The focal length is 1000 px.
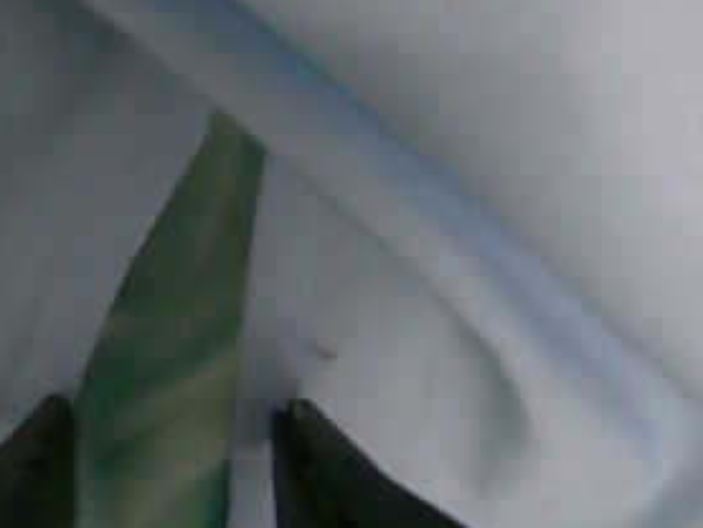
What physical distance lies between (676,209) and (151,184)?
0.220 ft

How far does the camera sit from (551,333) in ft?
0.463

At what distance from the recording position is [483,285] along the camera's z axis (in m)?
0.136

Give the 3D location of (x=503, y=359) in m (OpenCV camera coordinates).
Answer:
(0.020, 0.013, 0.141)

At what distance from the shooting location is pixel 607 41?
4.91 inches

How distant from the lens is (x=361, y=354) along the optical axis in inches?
5.56

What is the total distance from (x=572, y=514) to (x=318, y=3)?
3.39 inches

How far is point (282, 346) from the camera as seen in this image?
5.36 inches

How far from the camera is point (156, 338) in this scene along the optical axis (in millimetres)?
133

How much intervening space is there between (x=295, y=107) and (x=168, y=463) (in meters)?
0.052

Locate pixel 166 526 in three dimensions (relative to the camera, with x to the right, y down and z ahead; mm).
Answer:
(-26, 37, 140)

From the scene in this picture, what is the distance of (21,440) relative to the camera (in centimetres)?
11.8

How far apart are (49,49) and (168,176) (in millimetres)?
22

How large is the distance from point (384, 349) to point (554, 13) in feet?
0.163

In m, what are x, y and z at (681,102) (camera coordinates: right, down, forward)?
(0.040, -0.020, 0.130)

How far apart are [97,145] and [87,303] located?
0.071 feet

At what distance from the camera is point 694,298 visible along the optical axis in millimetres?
140

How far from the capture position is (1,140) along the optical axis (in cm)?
12.6
